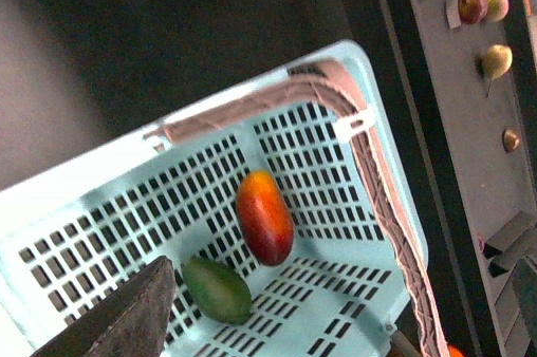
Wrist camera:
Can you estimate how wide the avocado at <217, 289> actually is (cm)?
About 5 centimeters across.
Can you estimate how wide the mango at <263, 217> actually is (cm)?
About 6 centimeters across.
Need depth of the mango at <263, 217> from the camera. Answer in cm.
About 50 centimeters.
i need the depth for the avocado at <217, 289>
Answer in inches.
Around 18 inches.
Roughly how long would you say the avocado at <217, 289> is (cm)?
9 centimeters.
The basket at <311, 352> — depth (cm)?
About 42 centimeters from the camera.
